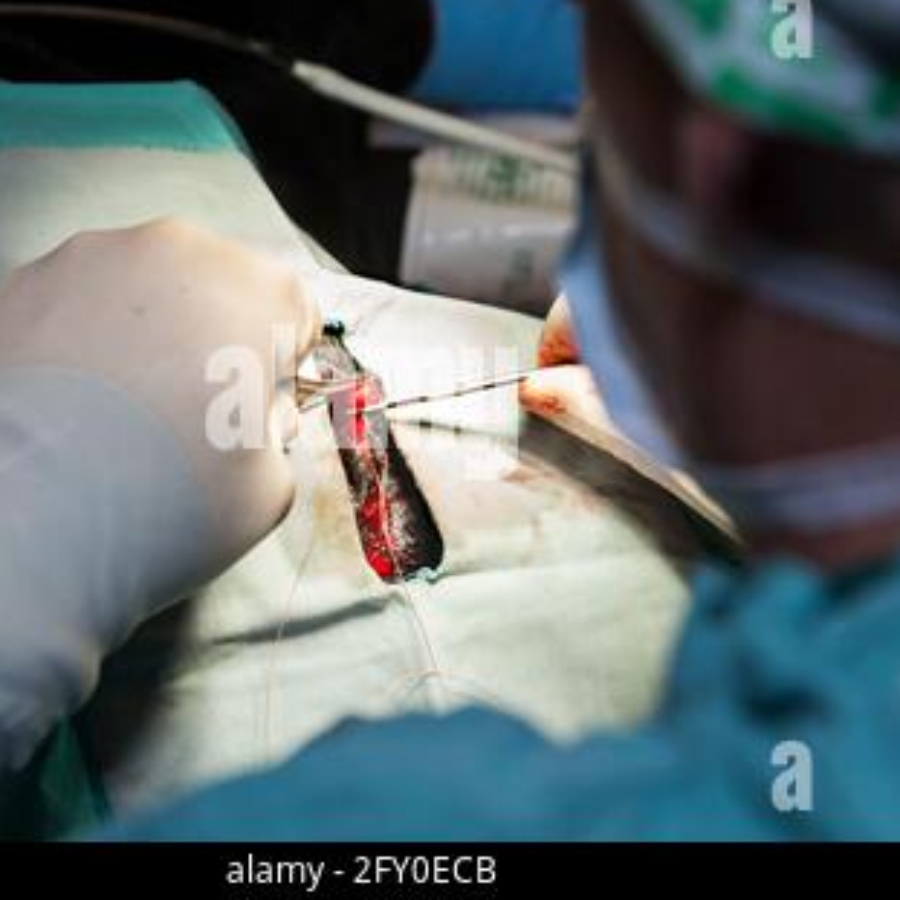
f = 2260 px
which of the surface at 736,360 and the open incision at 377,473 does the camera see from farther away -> the open incision at 377,473
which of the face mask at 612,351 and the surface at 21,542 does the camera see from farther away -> the surface at 21,542
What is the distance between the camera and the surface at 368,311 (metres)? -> Roughly 0.926 m from the viewpoint.
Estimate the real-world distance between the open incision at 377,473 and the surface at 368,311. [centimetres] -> Straight line: 8.6 cm.
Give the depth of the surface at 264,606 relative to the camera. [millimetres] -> It's roughly 825 mm from the lens.
